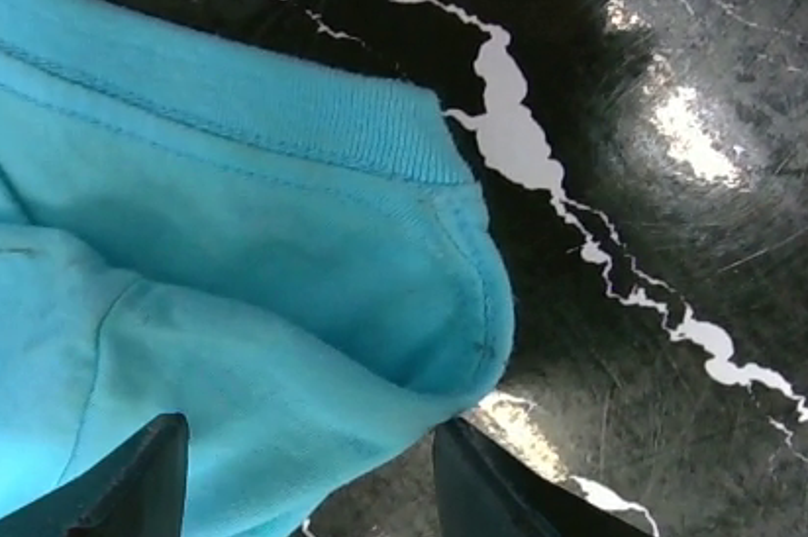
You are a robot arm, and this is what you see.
Operator: How far ahead of the fingertips is the ribbed hem at (273, 102), measured along the gripper's pointing direction?
a. 0.021 m
b. 0.096 m
c. 0.058 m
d. 0.035 m
Robot: d. 0.035 m
Operator: Please say if the cloth at (6, 216) is on the left or right of the tool.
a. right
b. left
Robot: b. left
Operator: how far in front of the tool tip is the cloth at (6, 216), along the approach
a. 0.014 m
b. 0.036 m
c. 0.022 m
d. 0.008 m
Robot: b. 0.036 m
Operator: Is the arm lined up on the ribbed hem at (273, 102), give or take 0.03 m?
a. Yes
b. No
Robot: b. No
